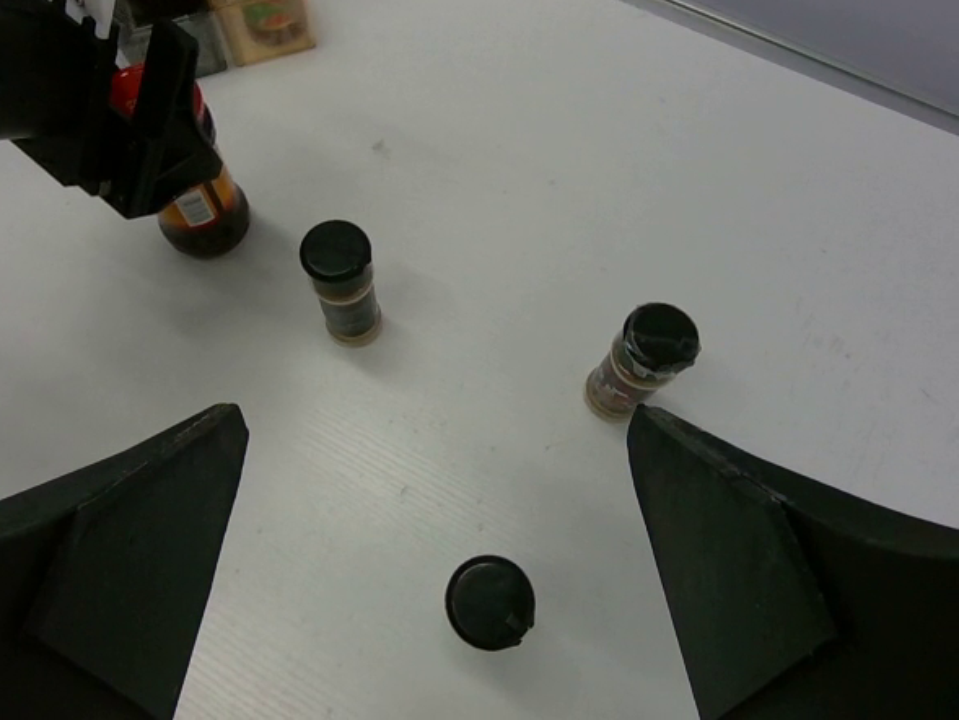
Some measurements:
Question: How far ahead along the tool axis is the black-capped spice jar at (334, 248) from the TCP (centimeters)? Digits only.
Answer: 19.0

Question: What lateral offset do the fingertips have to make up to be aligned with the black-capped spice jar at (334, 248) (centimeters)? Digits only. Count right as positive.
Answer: -5.7

